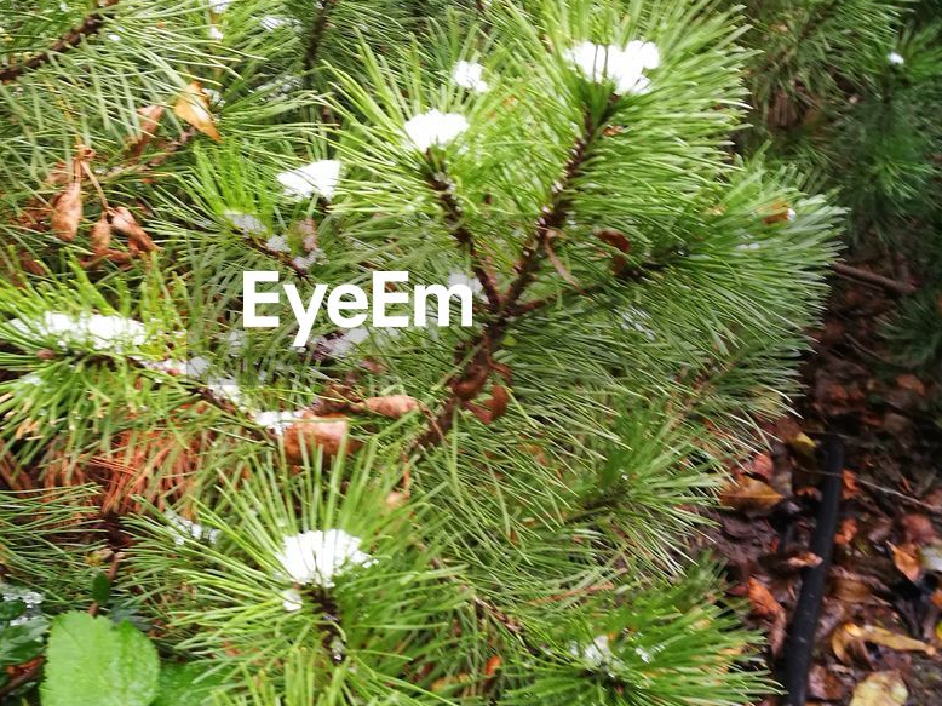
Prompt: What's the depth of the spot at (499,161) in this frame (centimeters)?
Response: 49.1 centimeters

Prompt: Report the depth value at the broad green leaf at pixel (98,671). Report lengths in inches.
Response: 21.9 inches

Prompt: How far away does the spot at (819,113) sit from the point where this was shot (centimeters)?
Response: 114.3 centimeters

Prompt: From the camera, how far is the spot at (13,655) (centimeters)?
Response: 60.4 centimeters

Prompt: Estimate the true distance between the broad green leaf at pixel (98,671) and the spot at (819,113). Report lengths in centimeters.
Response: 87.5 centimeters

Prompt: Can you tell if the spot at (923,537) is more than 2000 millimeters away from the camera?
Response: no

